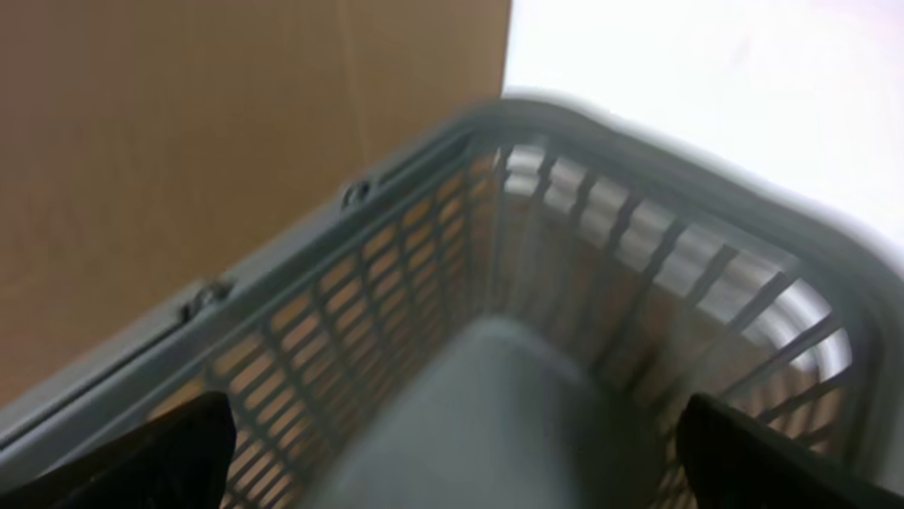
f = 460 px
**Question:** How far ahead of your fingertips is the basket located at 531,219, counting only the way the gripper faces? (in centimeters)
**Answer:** Approximately 29.9 cm.

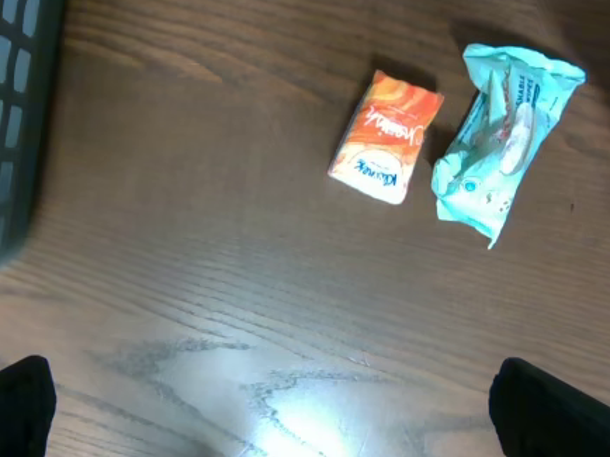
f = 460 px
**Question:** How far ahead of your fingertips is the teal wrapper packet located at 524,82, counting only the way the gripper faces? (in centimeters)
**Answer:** Approximately 21.0 cm.

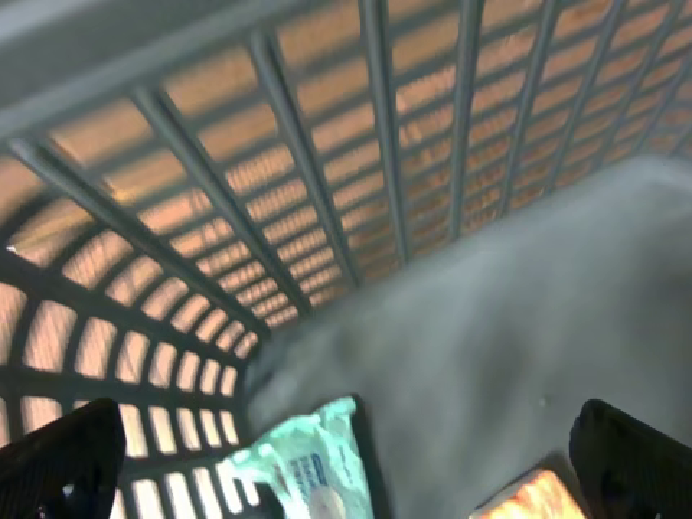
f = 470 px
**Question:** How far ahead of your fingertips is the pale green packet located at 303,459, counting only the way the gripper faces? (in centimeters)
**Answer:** Approximately 11.3 cm.

